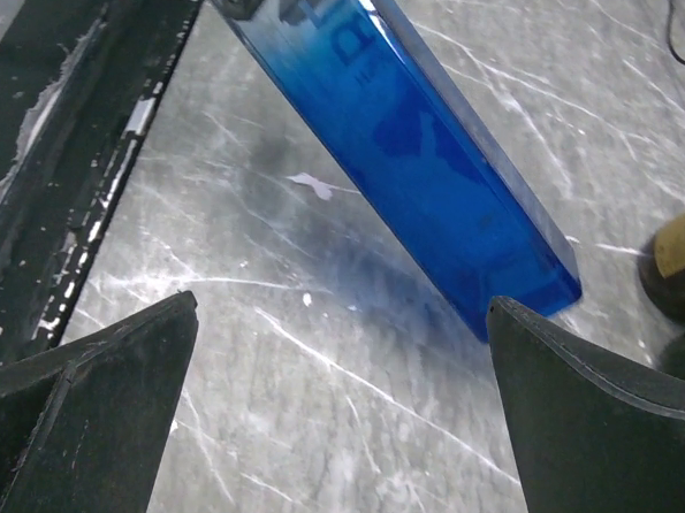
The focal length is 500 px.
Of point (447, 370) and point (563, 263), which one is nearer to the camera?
point (563, 263)

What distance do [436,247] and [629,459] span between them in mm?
178

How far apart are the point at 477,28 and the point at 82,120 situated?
1.071ft

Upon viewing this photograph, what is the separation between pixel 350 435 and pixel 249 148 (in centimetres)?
20.4

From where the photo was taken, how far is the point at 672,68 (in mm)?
438

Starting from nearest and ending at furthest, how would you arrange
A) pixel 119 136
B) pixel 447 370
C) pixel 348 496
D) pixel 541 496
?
pixel 541 496
pixel 348 496
pixel 447 370
pixel 119 136

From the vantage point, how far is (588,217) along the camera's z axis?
0.366m

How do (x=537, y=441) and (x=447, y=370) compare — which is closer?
(x=537, y=441)

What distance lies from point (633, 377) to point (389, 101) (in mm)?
169

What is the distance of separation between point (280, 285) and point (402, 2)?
0.280m

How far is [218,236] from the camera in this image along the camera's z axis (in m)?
0.328

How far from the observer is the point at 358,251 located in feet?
1.096

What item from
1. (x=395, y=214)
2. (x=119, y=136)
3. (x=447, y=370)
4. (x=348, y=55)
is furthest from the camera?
(x=119, y=136)

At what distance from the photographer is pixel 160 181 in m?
0.338

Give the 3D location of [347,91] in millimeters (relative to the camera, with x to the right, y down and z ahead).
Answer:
(2, -76, 227)

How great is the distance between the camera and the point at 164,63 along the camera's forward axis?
375 millimetres

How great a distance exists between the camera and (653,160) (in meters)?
0.394

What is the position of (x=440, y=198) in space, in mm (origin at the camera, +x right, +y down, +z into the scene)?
(46, -28, 234)

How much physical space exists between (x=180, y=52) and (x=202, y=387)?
0.255 m

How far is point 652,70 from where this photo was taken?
43.4 centimetres

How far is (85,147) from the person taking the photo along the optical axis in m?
0.340

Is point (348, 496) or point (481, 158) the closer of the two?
point (481, 158)

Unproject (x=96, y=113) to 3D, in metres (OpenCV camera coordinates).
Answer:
(-0.172, -0.100, 0.351)
